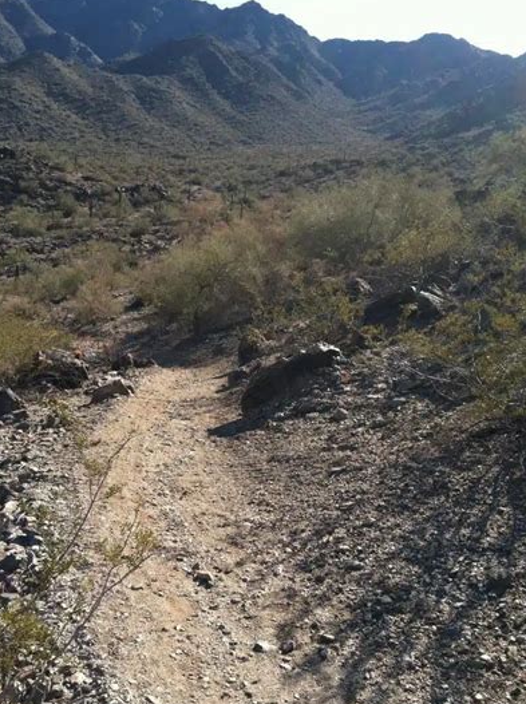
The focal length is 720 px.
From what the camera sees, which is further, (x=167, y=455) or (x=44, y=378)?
(x=44, y=378)

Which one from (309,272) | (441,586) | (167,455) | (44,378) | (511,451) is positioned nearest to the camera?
(441,586)

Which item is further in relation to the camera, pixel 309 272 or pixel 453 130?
pixel 453 130

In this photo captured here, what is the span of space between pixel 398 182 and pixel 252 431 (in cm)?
1481

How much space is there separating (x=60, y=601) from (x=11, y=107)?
200ft

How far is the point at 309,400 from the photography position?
9.83 metres

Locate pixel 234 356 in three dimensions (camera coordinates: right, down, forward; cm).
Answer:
(-55, 9, 1390)

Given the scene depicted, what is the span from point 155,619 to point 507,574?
2.68m

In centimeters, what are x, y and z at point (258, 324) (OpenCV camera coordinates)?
(-8, -56, 1469)

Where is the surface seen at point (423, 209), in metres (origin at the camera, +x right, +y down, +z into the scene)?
(4.44, -3.95, 19.90)

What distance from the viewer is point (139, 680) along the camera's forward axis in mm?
4711

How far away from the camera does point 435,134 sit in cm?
6554

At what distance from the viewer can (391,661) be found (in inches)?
195

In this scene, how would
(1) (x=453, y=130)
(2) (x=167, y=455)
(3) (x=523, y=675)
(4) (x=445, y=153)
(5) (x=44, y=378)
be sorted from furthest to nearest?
(1) (x=453, y=130) > (4) (x=445, y=153) > (5) (x=44, y=378) > (2) (x=167, y=455) > (3) (x=523, y=675)

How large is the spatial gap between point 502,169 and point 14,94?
45893 millimetres

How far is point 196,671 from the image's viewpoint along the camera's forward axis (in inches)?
195

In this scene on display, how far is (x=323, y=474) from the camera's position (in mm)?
7910

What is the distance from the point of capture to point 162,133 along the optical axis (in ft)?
216

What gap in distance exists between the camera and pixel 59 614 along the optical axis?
5.13m

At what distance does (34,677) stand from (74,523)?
1.88 metres

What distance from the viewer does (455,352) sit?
348 inches

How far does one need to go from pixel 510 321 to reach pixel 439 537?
7.93 feet

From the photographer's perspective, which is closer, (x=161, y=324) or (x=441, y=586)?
(x=441, y=586)
